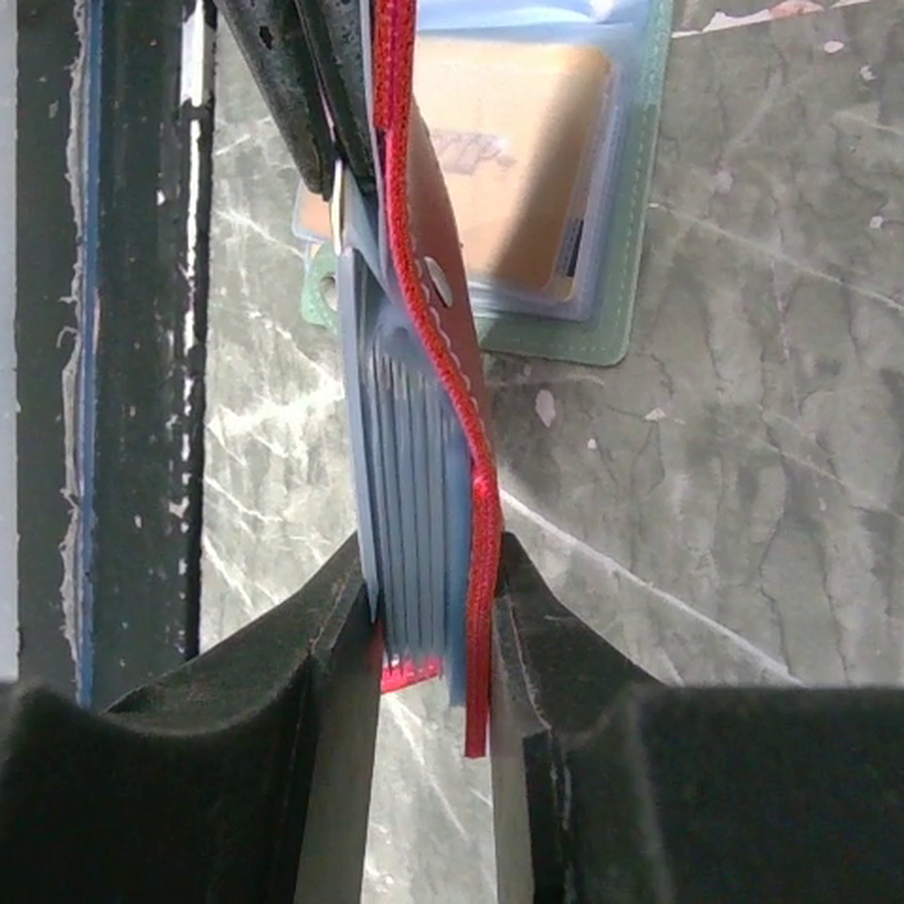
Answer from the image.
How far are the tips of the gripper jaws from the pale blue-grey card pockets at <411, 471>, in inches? I estimate 1.6 inches.
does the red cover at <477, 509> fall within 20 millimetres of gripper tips nope
